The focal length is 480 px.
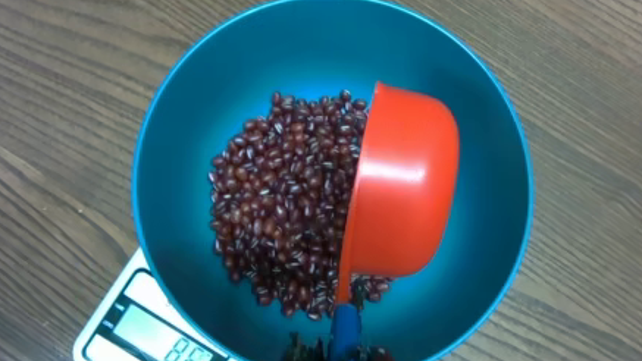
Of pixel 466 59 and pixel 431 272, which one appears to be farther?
pixel 431 272

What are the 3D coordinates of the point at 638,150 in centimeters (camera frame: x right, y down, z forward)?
(22.7, -2.2, 32.6)

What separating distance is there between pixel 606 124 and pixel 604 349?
15.6cm

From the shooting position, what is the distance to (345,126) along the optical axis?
0.257 meters

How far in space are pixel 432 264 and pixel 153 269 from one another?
138 millimetres

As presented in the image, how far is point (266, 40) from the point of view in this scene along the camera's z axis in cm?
22.9

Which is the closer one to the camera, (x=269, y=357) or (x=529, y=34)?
(x=269, y=357)

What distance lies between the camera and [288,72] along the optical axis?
0.255m

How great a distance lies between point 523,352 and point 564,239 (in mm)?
80

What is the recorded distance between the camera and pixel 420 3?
0.339 meters

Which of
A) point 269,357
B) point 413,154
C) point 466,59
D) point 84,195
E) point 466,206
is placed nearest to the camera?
point 413,154

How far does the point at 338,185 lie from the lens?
0.809 feet

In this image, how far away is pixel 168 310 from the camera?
0.258 metres

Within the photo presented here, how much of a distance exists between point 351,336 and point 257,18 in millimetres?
164

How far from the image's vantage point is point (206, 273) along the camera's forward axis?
0.743 feet

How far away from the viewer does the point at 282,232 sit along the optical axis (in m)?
0.239

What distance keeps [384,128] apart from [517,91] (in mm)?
234

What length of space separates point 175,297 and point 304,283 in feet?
0.244

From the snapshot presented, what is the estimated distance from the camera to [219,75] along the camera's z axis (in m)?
0.229

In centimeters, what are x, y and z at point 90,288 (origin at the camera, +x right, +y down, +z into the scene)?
(-13.0, 6.1, 27.7)

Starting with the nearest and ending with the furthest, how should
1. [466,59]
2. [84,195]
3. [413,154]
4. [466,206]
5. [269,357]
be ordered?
[413,154], [269,357], [466,59], [466,206], [84,195]

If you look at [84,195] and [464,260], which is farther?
[84,195]

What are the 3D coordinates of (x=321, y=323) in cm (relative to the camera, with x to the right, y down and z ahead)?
(0.0, 7.2, 23.8)
